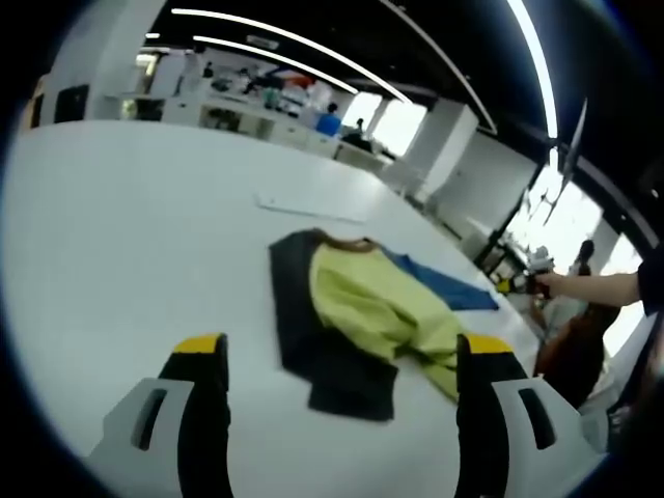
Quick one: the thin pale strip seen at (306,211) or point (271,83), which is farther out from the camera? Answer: Of point (271,83) and the thin pale strip seen at (306,211), the one sitting further away is point (271,83).
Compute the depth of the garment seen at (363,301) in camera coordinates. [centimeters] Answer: The camera is separated from the garment seen at (363,301) by 25.3cm.
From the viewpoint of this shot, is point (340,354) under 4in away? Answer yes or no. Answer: no
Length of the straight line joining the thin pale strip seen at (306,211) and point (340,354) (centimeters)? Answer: The distance of the thin pale strip seen at (306,211) from point (340,354) is about 33.3cm.
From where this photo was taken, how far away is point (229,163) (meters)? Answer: The z-distance from the camera to point (229,163) is 0.528m.
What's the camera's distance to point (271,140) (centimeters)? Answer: The camera is separated from point (271,140) by 199.4cm.
